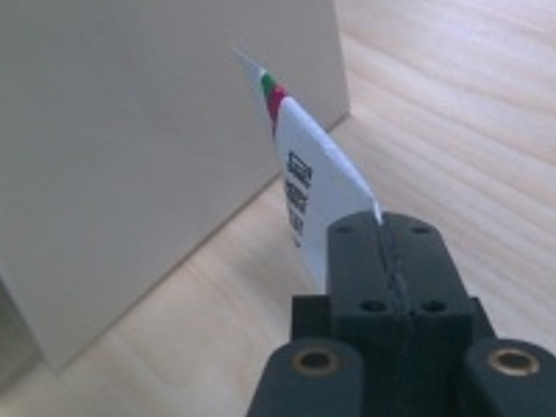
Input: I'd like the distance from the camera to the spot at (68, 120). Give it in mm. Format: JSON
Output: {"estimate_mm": 138}
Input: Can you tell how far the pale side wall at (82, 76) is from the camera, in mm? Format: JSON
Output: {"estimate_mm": 134}
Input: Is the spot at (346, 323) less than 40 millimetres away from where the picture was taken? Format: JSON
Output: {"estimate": false}
